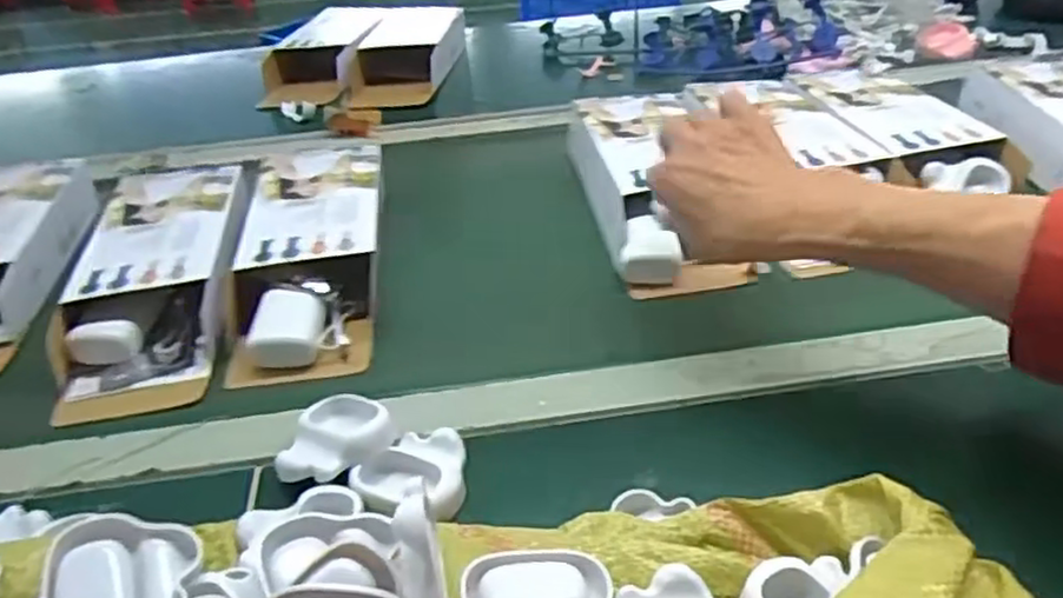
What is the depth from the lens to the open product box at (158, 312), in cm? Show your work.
Edge pixels: (161, 171), (113, 419)
True size across the line of sight ≈ 18.4 cm
Apparent size = √((161 − 113)² + (419 − 171)²) = 253 px
Focal length ≈ 810 px
Distance from the camera = focal length × true size ÷ apparent size = 810 × 18.4 ÷ 253 = 58.9 cm
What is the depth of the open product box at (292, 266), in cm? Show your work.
Edge pixels: (308, 149), (296, 382)
True size across the line of sight ≈ 17.3 cm
Apparent size = √((308 − 296)² + (382 − 149)²) = 233 px
Distance from the camera = focal length × true size ÷ apparent size = 810 × 17.3 ÷ 233 = 60.1 cm
